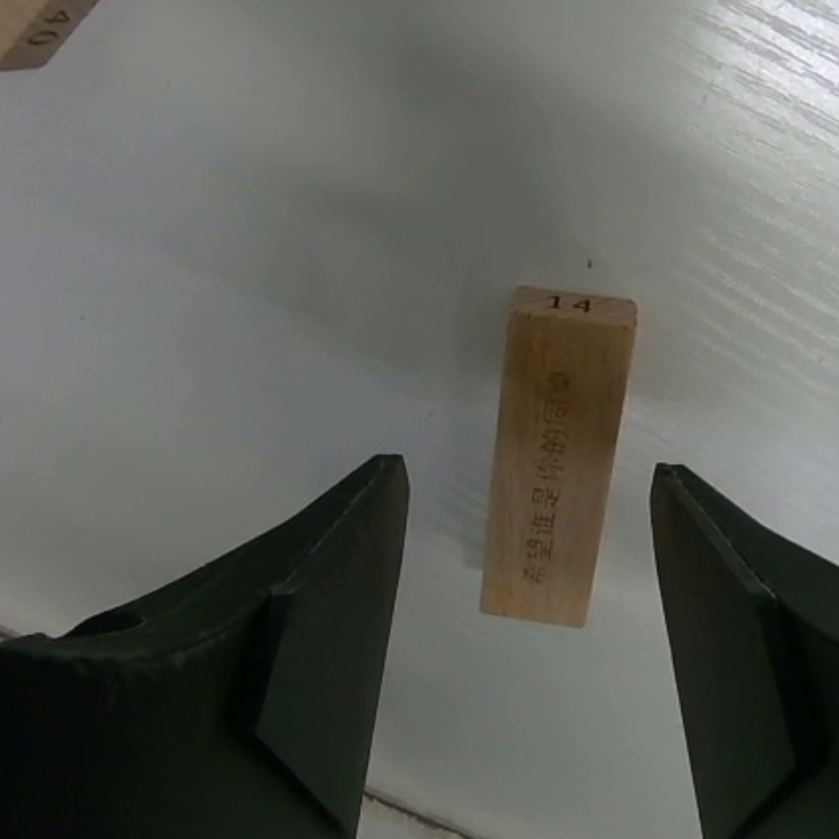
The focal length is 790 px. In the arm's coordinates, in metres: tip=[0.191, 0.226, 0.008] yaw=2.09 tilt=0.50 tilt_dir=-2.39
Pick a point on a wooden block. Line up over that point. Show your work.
Wooden block: pixel (569, 347)
Spot straight below the gripper: (531, 447)
Gap right in the image ~ 0.008 m
Gap up in the image ~ 0.022 m
Image right, in the arm's axes = (cos(yaw), sin(yaw)) = (cos(2.09), sin(2.09)) = (-0.496, 0.868)
Image up, in the arm's axes = (-sin(yaw), cos(yaw)) = (-0.868, -0.496)
Move = gap right * image right + gap up * image up = 0.008 * (-0.496, 0.868) + 0.022 * (-0.868, -0.496) = (-0.023, -0.004) m
New position = tip + move = (0.191, 0.226) + (-0.023, -0.004) = (0.168, 0.222) m
Distance to move = sqrt((-0.023)**2 + (-0.004)**2) = 0.023 m
Already lined up (within 0.02 m)? 0.023 >= 0.02, so no
